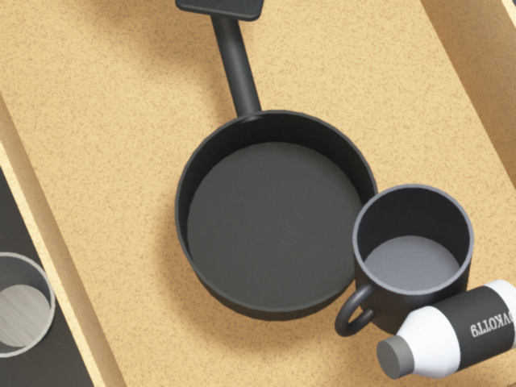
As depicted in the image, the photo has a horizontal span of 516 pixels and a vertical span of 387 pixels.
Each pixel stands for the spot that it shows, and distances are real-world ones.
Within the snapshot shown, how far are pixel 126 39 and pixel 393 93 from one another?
24.9 centimetres

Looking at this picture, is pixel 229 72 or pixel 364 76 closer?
pixel 229 72

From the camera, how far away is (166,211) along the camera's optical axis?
1212 millimetres

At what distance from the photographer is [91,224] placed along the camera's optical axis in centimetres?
121.0

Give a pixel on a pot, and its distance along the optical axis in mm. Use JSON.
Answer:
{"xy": [270, 202], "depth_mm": 1209}

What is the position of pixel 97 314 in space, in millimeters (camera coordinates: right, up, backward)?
(-142, -107, -1193)

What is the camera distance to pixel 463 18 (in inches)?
44.90

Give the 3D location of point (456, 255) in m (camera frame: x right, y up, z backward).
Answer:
(0.159, -0.049, -1.083)

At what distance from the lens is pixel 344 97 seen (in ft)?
4.043

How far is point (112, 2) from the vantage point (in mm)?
1252

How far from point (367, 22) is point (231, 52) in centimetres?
17.2

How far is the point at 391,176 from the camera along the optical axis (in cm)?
121.7

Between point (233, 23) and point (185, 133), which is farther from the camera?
point (185, 133)

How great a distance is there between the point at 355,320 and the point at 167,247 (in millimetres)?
224

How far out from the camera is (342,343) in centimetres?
118.7

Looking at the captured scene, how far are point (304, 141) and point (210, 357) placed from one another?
20.8 cm

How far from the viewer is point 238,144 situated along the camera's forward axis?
3.940ft
